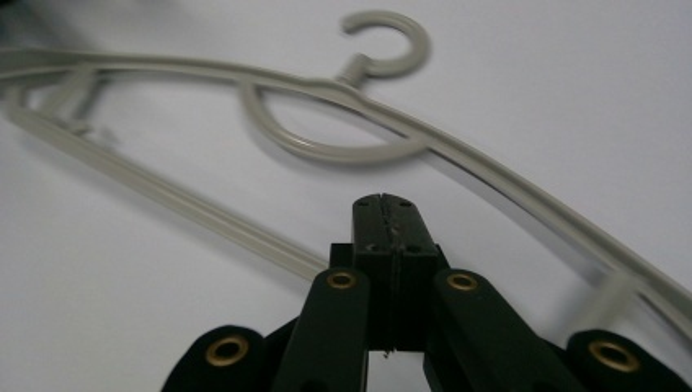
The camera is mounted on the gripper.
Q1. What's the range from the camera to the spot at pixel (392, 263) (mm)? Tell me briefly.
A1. About 77 millimeters from the camera.

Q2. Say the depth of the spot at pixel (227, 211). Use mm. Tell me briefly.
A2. The spot at pixel (227, 211) sits about 180 millimeters away.

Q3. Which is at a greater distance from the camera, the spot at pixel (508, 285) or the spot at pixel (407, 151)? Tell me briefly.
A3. The spot at pixel (407, 151) is more distant.

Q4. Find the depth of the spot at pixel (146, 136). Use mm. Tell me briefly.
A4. About 210 millimeters from the camera.

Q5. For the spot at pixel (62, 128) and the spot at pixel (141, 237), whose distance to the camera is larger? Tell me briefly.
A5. I'd go with the spot at pixel (62, 128).

